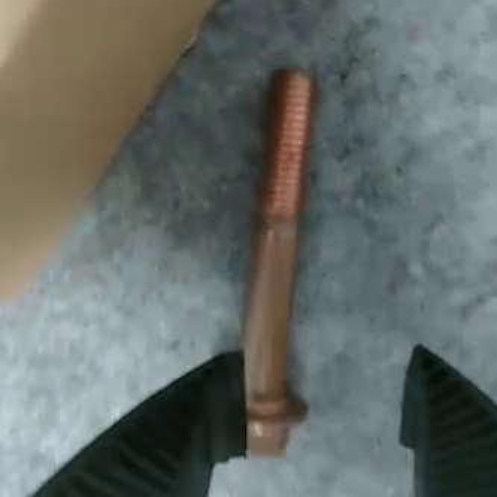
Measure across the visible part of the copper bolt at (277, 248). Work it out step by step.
Physical span: about 7.6 cm
Edges: (270, 456), (283, 71)
Apparent span = sqrt((283 - 270)^2 + (456 - 71)^2) = 385 px
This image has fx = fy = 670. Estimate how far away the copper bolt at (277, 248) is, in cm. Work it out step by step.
Depth = focal length * physical span / apparent span = 670 * 7.6 / 385 = 13.2 cm
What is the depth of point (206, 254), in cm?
14.4
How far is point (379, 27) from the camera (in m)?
0.132
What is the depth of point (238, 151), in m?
0.139
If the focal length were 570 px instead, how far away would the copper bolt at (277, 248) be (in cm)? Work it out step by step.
Depth = focal length * physical span / apparent span = 570 * 7.6 / 385 = 11.3 cm
